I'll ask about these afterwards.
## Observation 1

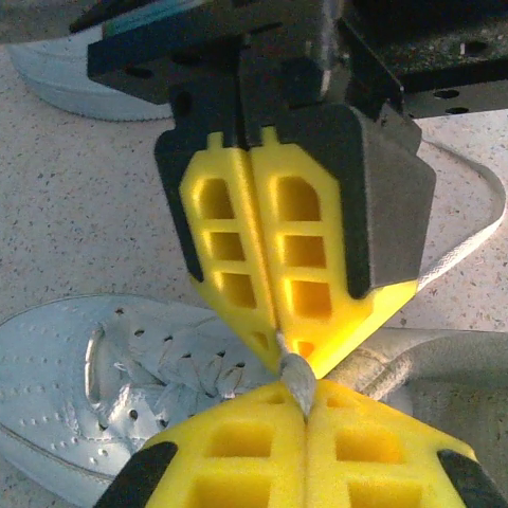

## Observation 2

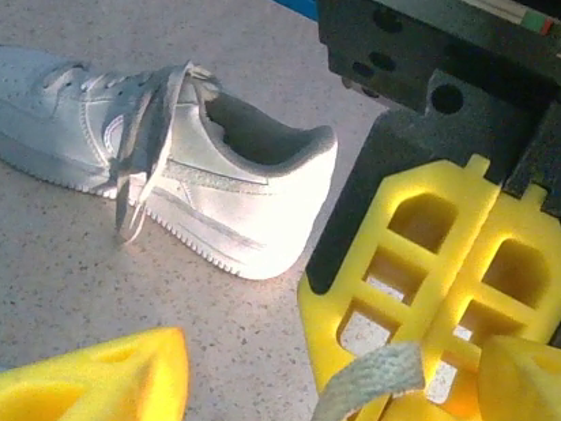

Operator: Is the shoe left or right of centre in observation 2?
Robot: left
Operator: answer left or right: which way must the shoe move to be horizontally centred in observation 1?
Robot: right
